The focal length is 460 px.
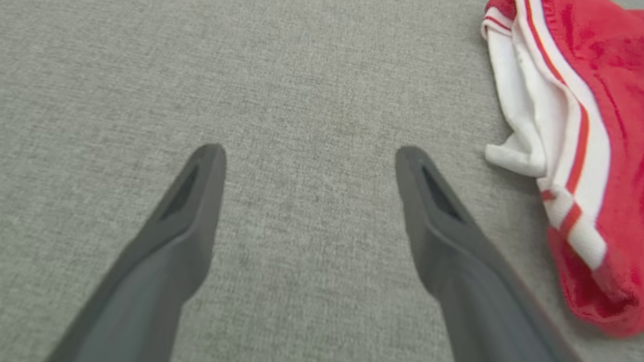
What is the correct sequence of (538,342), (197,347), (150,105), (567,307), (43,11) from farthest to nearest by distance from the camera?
1. (43,11)
2. (150,105)
3. (567,307)
4. (197,347)
5. (538,342)

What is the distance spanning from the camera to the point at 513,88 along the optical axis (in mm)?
200

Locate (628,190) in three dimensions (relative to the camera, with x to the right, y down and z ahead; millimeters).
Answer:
(104, 3, 152)

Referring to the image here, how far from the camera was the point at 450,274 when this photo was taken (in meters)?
0.077

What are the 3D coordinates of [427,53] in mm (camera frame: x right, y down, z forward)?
(54, -65, 225)

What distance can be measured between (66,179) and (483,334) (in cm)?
14.0

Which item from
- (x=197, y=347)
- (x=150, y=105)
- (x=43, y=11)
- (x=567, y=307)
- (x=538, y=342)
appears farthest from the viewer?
(x=43, y=11)

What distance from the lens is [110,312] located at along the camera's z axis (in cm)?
6.9

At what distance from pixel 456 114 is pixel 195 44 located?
0.399 feet

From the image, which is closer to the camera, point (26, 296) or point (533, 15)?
point (26, 296)

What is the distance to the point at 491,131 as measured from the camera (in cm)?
19.4

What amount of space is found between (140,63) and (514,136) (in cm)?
16.2

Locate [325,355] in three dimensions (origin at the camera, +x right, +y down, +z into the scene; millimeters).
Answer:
(1, 48, 133)

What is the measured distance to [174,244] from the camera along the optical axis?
0.079m

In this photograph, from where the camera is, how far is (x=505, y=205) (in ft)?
0.558

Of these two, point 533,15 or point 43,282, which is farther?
point 533,15

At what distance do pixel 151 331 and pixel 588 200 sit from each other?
13.4cm

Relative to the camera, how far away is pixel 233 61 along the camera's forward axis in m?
0.199

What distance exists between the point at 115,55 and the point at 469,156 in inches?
6.13

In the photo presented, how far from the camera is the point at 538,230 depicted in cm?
16.6

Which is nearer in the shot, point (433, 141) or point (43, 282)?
point (43, 282)

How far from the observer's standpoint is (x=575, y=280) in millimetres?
144

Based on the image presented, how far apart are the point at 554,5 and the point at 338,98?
0.120m
